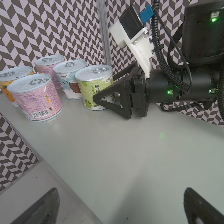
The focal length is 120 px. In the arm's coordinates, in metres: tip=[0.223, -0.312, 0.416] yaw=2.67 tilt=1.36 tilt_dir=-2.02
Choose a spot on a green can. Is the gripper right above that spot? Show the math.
Green can: pixel (92, 81)
Spot straight below the gripper: (123, 219)
Gap right in the picture ≈ -0.044 m
Gap up in the picture ≈ 0.181 m
Picture right, in the arm's axes = (cos(yaw), sin(yaw)) = (cos(2.67), sin(2.67)) = (-0.891, 0.454)
Picture up, in the arm's axes = (-sin(yaw), cos(yaw)) = (-0.454, -0.891)
Move = gap right × picture right + gap up × picture up = -0.044 × (-0.891, 0.454) + 0.181 × (-0.454, -0.891) = (-0.043, -0.181) m
Goal = tip + move = (0.223, -0.312) + (-0.043, -0.181) = (0.180, -0.493) m
Distance to move = √((-0.043)² + (-0.181)²) = 0.186 m
Lined up (within 0.02 m)? 0.186 ≥ 0.02, so no
